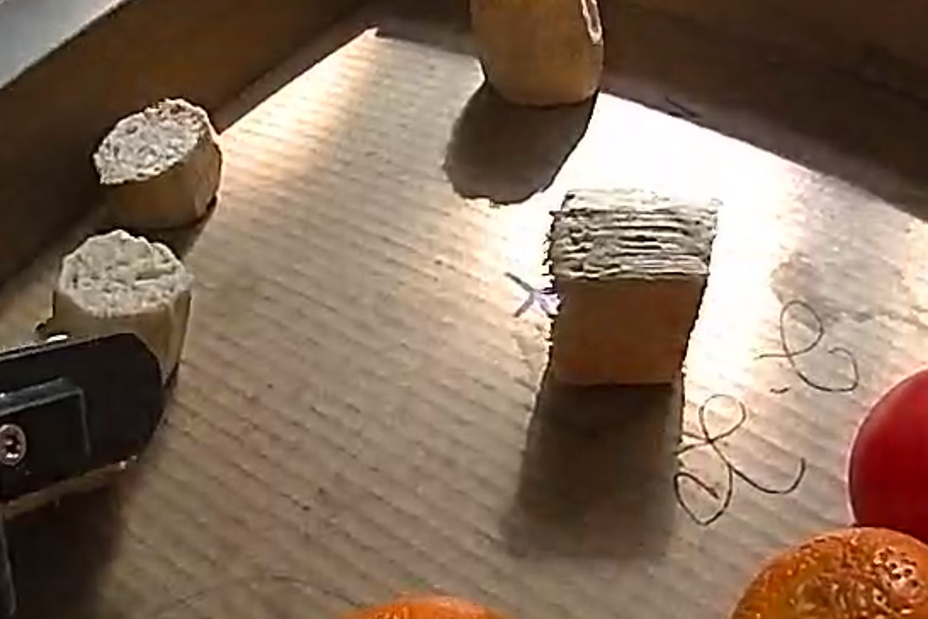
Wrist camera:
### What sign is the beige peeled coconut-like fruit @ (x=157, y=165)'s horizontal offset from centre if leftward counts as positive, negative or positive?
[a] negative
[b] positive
b

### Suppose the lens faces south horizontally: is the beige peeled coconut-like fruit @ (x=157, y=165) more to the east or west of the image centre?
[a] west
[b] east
b

